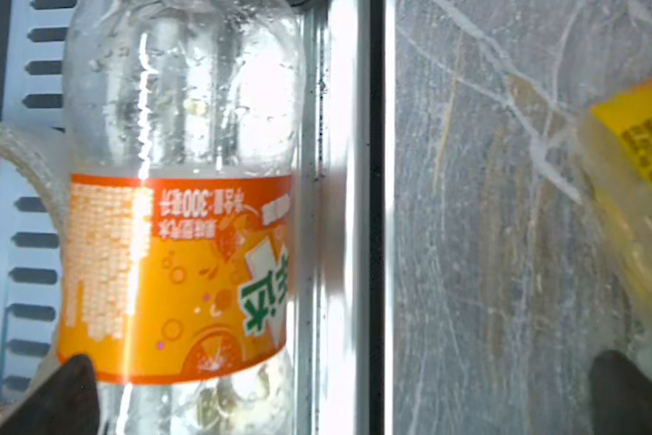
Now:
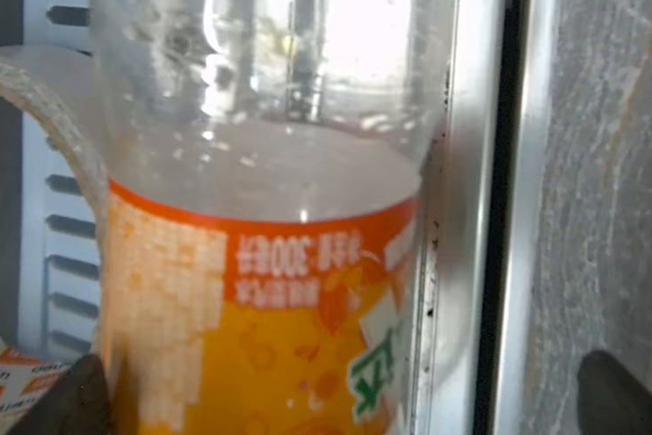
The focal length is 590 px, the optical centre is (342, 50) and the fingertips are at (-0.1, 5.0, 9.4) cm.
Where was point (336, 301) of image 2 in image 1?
[227, 238]
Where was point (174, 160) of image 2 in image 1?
[119, 150]
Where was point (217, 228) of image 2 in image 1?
[147, 186]
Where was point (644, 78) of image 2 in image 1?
[453, 109]
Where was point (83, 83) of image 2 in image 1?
[53, 143]
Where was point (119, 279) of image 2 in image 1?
[79, 241]
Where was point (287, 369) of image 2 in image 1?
[195, 284]
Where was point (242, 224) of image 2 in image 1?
[163, 182]
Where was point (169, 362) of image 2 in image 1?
[113, 288]
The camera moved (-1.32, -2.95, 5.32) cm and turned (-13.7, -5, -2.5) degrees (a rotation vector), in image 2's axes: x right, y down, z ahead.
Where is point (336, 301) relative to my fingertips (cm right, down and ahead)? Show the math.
Same point in image 1: (227, 238)
Lens distortion: small
Corrected for the turn = (227, 238) rotated by (13.7, 5, 2.5) degrees = (279, 86)
Disparity in y = 86 - 301 = -215 px
Pixels from centre = 86 - 50 = 36 px
Depth = (focal length · move down - pixels from centre · move ahead) / disparity = (590 · (-2.95) - 36 · 5.32) / (-215) = (-1740.5 - 191.52) / (-215) = -1932.02 / (-215) = 9.0 cm
Right of the camera ≈ -0.1 cm
Down from the camera ≈ 3.6 cm
Offset = (right, down, depth) - fingertips = (-0.1, 3.6, 9.0) - (-0.1, 5.0, 9.4) = (0.0, -1.4, -0.4) cm
Would closing now pinch that exact spot? maybe
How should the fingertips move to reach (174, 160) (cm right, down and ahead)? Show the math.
Same point in image 1: (119, 150)
Lens distortion: small
Corrected for the turn = (119, 150) rotated by (13.7, 5, 2.5) degrees = (177, -1)
Disparity in y = -1 - 160 = -161 px
Pixels from centre = -1 - 50 = -51 px
Depth = (focal length · move down - pixels from centre · move ahead) / disparity = (590 · (-2.95) - (-51) · 5.32) / (-161) = (-1740.5 - (-271.32)) / (-161) = -1469.18 / (-161) = 9.1 cm
Right of the camera = (x - centre x) · depth / focal length = (174 - 342) · 9.1 / 590 = -2.6 cm
Down from the camera = (y - centre y) · depth / focal length = (160 - 50) · 9.1 / 590 = 1.7 cm
Offset = (right, down, depth) - fingertips = (-2.6, 1.7, 9.1) - (-0.1, 5.0, 9.4) = (-2.5, -3.3, -0.3) cm
Would closing now pinch that exact spot? no
